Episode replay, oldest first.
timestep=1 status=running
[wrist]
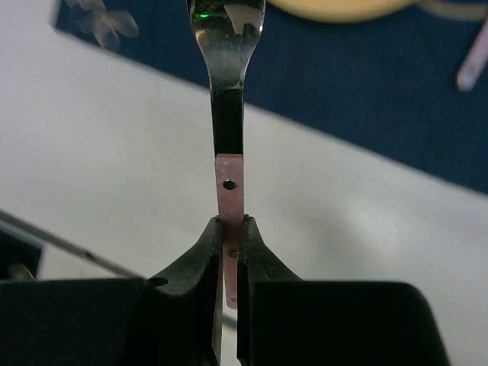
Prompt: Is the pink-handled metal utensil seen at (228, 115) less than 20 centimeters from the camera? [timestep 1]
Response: Yes

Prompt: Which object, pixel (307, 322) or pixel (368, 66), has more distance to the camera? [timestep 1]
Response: Pixel (368, 66)

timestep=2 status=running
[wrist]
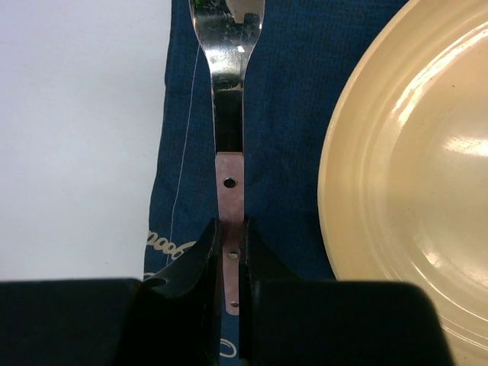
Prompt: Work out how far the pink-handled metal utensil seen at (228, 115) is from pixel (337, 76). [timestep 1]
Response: Around 17.3 centimeters

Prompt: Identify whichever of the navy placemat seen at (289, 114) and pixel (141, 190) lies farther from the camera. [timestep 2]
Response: Pixel (141, 190)

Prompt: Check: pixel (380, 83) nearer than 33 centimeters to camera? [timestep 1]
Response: Yes

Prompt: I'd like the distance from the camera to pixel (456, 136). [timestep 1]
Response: Around 24.2 centimeters

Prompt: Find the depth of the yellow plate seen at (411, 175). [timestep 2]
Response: Around 13.8 centimeters

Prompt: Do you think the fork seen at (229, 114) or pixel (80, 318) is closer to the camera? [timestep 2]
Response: Pixel (80, 318)

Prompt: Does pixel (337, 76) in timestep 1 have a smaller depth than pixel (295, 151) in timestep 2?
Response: No

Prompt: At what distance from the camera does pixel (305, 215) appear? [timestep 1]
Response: Around 27.8 centimeters

